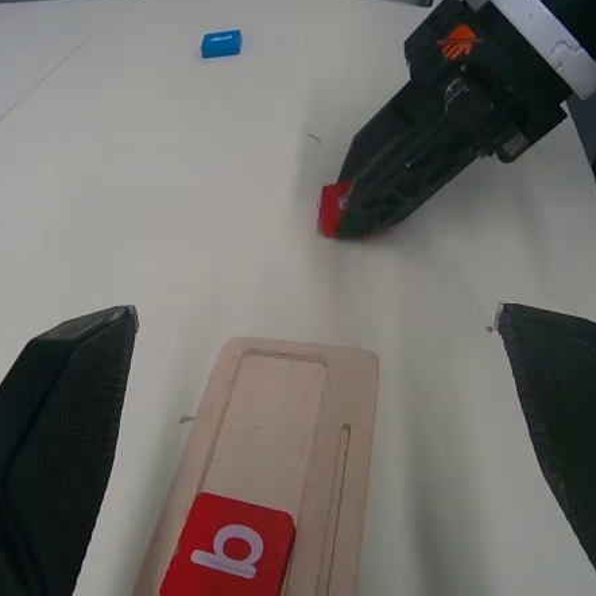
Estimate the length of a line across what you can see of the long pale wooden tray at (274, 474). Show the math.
Actual size ≈ 6.0 cm
Edges: (181, 465), (367, 484)
Apparent size = √((367 - 181)² + (484 - 465)²) = 187 px
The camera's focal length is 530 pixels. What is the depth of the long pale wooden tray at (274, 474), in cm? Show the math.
Distance from the camera = focal length · actual size / apparent size = 530 · 6.0 / 187 = 17.0 cm
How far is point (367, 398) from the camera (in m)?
0.183
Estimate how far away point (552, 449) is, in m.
0.085
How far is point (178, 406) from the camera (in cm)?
18.9
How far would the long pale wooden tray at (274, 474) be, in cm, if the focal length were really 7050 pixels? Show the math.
Distance from the camera = focal length · actual size / apparent size = 7050 · 6.0 / 187 = 226.2 cm
